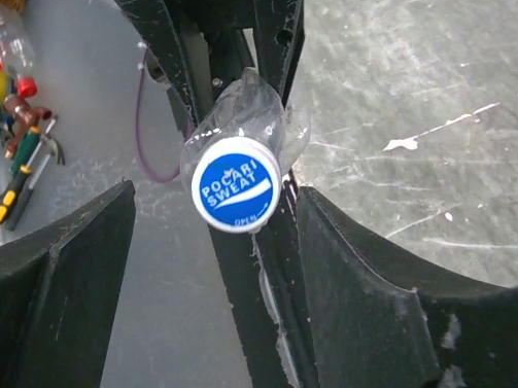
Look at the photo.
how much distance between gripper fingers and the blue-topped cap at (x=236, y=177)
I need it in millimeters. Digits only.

11

